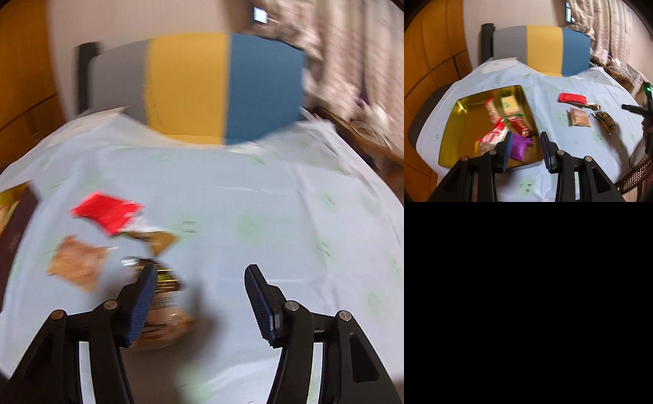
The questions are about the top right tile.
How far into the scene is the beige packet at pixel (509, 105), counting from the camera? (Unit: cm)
approximately 31.5 centimetres
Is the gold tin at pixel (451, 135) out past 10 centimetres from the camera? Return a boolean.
true
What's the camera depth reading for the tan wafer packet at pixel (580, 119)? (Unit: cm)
approximately 26.6 centimetres
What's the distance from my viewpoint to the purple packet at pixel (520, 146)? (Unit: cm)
approximately 20.7 centimetres
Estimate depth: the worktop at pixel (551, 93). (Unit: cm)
approximately 39.1 centimetres
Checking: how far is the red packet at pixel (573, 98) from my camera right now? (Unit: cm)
approximately 33.6 centimetres
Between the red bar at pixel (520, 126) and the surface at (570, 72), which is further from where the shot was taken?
the surface at (570, 72)
